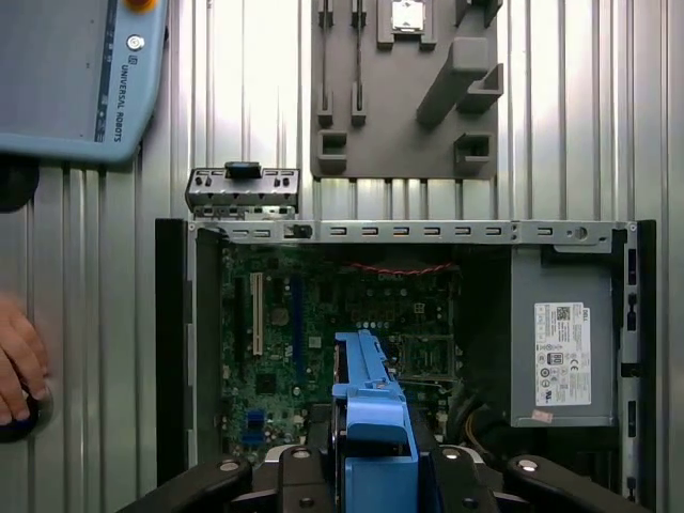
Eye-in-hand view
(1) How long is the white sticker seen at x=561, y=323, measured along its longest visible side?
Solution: 7.7 cm.
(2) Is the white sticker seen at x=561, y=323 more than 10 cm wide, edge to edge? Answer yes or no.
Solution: No.
